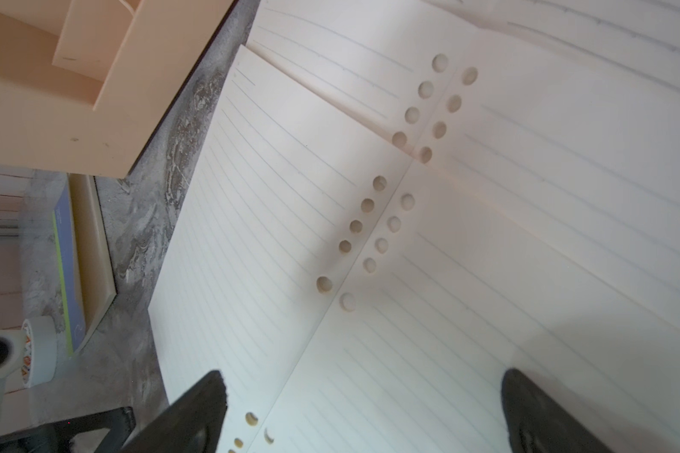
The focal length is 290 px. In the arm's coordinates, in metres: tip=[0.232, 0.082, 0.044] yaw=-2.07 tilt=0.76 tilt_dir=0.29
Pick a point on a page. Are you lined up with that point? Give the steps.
Page: at (296, 178)
Where the gripper would land, going straight down: (408, 357)
Offset right in the image ≈ -0.055 m
Offset up in the image ≈ 0.074 m
Image right, in the arm's axes = (cos(yaw), sin(yaw)) = (cos(-2.07), sin(-2.07)) = (-0.479, -0.878)
Image up, in the arm's axes = (-sin(yaw), cos(yaw)) = (0.878, -0.479)
Move = offset right × image right + offset up × image up = -0.055 × (-0.479, -0.878) + 0.074 × (0.878, -0.479) = (0.091, 0.013) m
Target = tip + move = (0.232, 0.082) + (0.091, 0.013) = (0.323, 0.095) m
Distance to move = √(0.091² + 0.013²) = 0.092 m
Lined up (within 0.02 m)? 0.092 ≥ 0.02, so no
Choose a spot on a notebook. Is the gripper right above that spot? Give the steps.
Notebook: at (493, 183)
Where the gripper would land, going straight down: (408, 357)
Offset right in the image ≈ 0.033 m
Offset up in the image ≈ 0.066 m
Image right, in the arm's axes = (cos(yaw), sin(yaw)) = (cos(-2.07), sin(-2.07)) = (-0.479, -0.878)
Image up, in the arm's axes = (-sin(yaw), cos(yaw)) = (0.878, -0.479)
Move = offset right × image right + offset up × image up = 0.033 × (-0.479, -0.878) + 0.066 × (0.878, -0.479) = (0.042, -0.061) m
Target = tip + move = (0.232, 0.082) + (0.042, -0.061) = (0.274, 0.021) m
Distance to move = √(0.042² + (-0.061)²) = 0.074 m
Lined up (within 0.02 m)? 0.074 ≥ 0.02, so no
